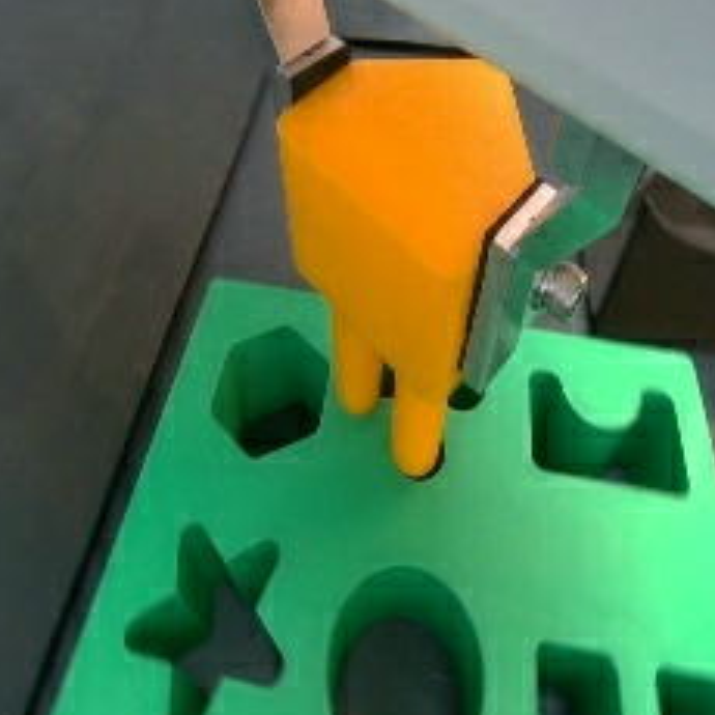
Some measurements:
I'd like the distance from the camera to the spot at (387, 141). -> 0.131 m.
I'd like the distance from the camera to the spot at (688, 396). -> 0.213 m.
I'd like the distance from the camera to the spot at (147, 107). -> 0.289 m.
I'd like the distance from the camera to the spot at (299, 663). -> 0.165 m.
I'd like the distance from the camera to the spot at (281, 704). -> 0.159 m.
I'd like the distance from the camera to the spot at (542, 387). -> 0.225 m.
